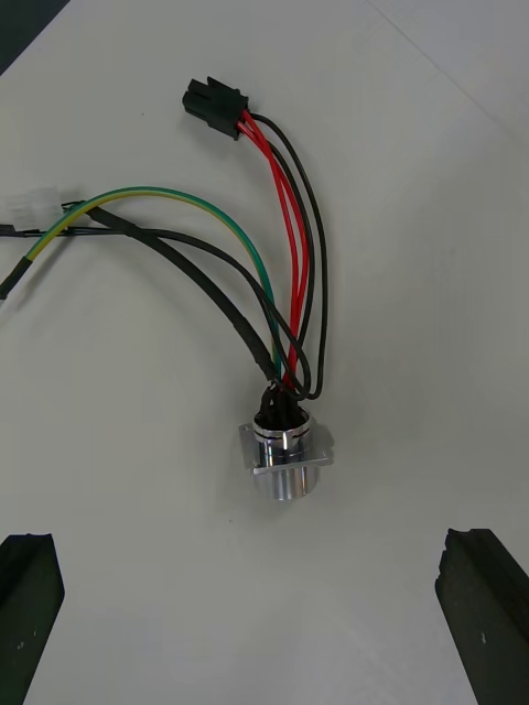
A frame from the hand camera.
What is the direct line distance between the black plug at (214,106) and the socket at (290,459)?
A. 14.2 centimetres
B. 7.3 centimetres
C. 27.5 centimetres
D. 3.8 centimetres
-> A. 14.2 centimetres
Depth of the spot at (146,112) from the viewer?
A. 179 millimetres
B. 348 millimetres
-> A. 179 millimetres
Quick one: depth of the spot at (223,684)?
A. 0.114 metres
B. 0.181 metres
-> B. 0.181 metres
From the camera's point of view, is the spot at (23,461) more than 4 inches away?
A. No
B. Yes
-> B. Yes
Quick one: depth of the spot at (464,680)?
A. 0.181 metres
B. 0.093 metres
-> A. 0.181 metres
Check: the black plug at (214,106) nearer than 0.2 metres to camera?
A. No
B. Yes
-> B. Yes
